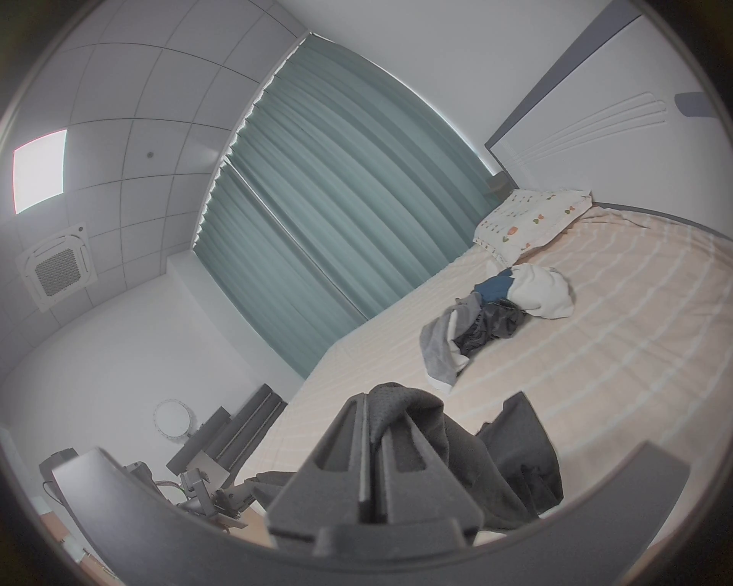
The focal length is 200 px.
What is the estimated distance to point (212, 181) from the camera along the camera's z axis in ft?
6.299

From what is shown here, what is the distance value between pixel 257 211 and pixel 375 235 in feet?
4.508

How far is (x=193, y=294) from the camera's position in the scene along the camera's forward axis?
228.7cm

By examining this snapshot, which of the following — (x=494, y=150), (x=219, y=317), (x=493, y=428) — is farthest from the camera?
(x=219, y=317)

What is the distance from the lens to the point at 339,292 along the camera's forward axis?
6.677 feet

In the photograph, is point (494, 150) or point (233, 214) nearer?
point (494, 150)

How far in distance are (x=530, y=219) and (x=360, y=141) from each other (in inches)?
56.10

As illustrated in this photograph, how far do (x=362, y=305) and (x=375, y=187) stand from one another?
1.130 m

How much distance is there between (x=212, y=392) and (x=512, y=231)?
3345 mm

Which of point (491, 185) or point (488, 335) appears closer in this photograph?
point (488, 335)

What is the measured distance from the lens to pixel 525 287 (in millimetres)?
399

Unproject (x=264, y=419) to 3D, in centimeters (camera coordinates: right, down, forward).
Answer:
(-130.9, 164.6, 212.8)

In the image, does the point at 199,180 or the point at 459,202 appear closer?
the point at 459,202

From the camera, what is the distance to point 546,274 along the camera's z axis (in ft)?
1.218

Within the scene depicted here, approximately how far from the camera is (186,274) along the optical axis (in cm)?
232.2

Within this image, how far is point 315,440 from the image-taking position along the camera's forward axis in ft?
2.198

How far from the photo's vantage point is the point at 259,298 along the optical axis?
2.463 m

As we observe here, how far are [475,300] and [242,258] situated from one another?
262.1cm

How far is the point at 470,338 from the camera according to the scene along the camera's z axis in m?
0.488

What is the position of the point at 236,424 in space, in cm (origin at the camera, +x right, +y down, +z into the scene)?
(-153.9, 157.0, 184.4)

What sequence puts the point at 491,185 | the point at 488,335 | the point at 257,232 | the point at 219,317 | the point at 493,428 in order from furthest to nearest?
the point at 219,317 > the point at 257,232 > the point at 491,185 > the point at 488,335 > the point at 493,428

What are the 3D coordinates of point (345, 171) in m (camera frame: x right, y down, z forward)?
(-0.172, -1.037, 1.534)

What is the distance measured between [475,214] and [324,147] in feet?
4.601
